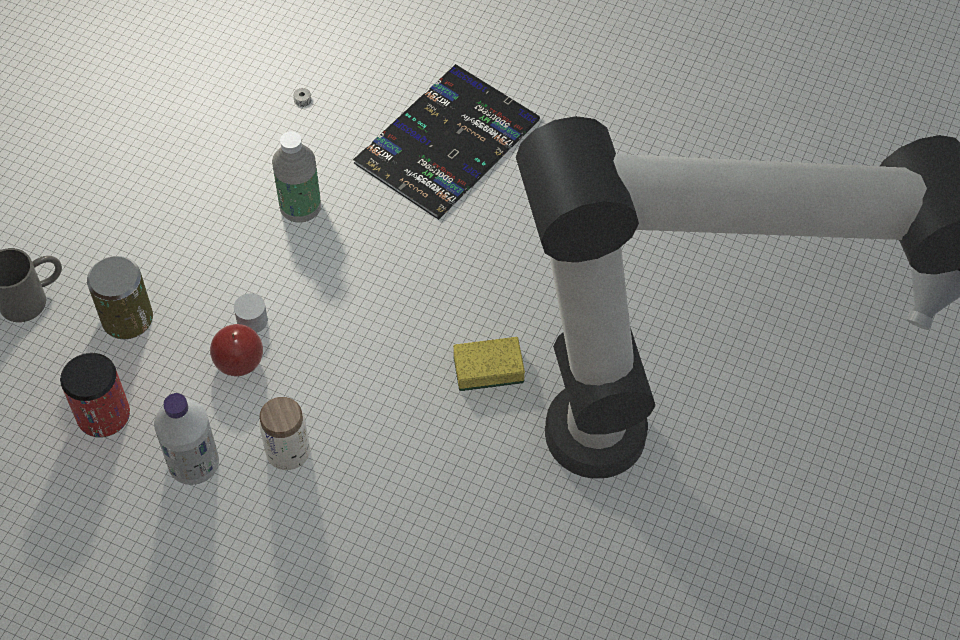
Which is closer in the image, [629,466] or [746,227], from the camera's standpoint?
[746,227]

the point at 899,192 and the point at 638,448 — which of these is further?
the point at 638,448

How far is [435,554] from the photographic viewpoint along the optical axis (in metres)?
2.092

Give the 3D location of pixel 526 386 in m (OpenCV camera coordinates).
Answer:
(0.065, 0.093, 2.230)

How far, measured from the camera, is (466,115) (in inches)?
97.55

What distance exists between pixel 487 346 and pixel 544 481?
21.1 centimetres

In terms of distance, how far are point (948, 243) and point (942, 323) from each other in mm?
580

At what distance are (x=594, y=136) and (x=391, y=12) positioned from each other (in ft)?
3.328

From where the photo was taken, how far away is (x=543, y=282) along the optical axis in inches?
91.48

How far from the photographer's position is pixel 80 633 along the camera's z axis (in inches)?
79.93

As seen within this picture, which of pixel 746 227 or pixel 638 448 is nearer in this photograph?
pixel 746 227

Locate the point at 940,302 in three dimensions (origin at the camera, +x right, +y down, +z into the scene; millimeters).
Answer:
(571, -22, 1974)

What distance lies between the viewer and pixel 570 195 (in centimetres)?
163.2

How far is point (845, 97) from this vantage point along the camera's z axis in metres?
2.516

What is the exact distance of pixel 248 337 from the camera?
2195 mm

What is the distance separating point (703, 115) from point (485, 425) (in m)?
0.651

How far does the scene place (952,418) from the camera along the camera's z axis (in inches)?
86.92
